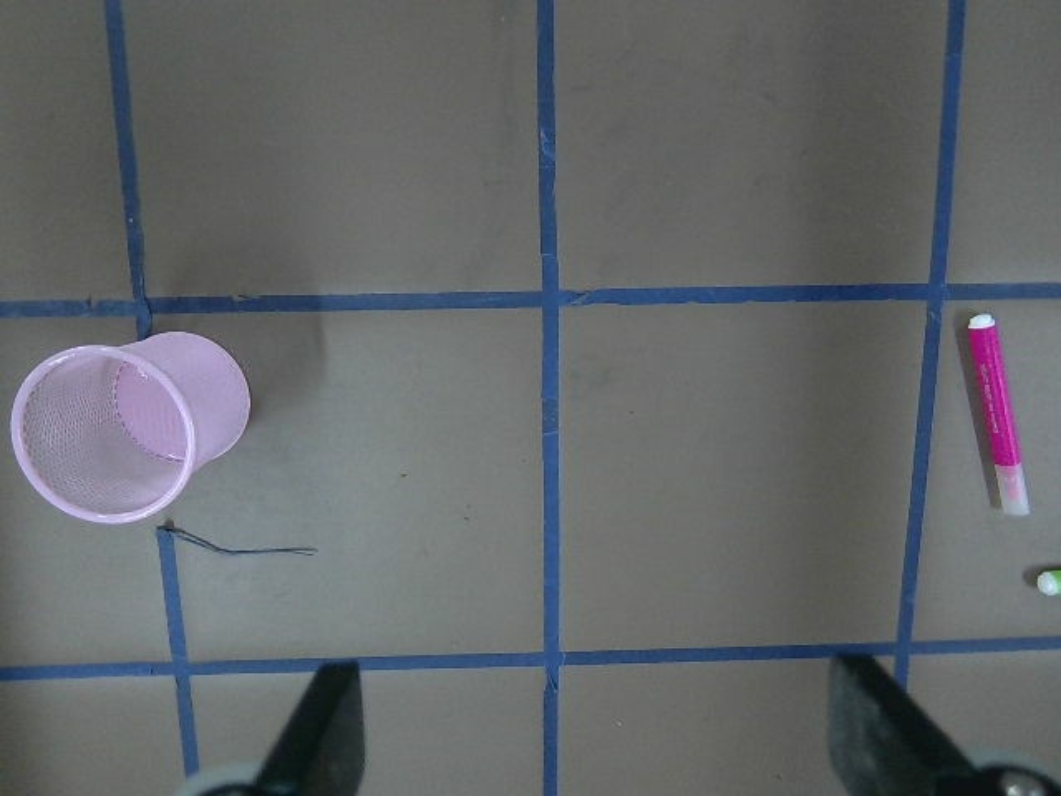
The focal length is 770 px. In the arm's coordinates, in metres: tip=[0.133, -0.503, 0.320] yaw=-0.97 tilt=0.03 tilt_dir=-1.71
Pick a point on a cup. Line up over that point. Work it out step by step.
Cup: at (125, 428)
Spot straight below the gripper: (541, 421)
Error right in the picture ≈ -0.253 m
Error up in the picture ≈ 0.004 m
Picture right, in the arm's axes = (cos(yaw), sin(yaw)) = (cos(-0.97), sin(-0.97)) = (0.565, -0.825)
Picture up, in the arm's axes = (-sin(yaw), cos(yaw)) = (0.825, 0.565)
Move = error right × picture right + error up × picture up = -0.253 × (0.565, -0.825) + 0.004 × (0.825, 0.565) = (-0.140, 0.211) m
Goal = tip + move = (0.133, -0.503) + (-0.140, 0.211) = (-0.007, -0.292) m
Length of the move = √((-0.140)² + 0.211²) = 0.253 m
Already lined up (within 0.02 m)? 0.253 ≥ 0.02, so no
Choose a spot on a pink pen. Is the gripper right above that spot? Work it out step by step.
Pink pen: at (998, 417)
Spot straight below the gripper: (541, 421)
Error right in the picture ≈ 0.286 m
Error up in the picture ≈ -0.003 m
Picture right, in the arm's axes = (cos(yaw), sin(yaw)) = (cos(-0.97), sin(-0.97)) = (0.565, -0.825)
Picture up, in the arm's axes = (-sin(yaw), cos(yaw)) = (0.825, 0.565)
Move = error right × picture right + error up × picture up = 0.286 × (0.565, -0.825) + (-0.003) × (0.825, 0.565) = (0.159, -0.238) m
Goal = tip + move = (0.133, -0.503) + (0.159, -0.238) = (0.292, -0.741) m
Length of the move = √(0.159² + (-0.238)²) = 0.286 m
Lined up (within 0.02 m)? 0.286 ≥ 0.02, so no
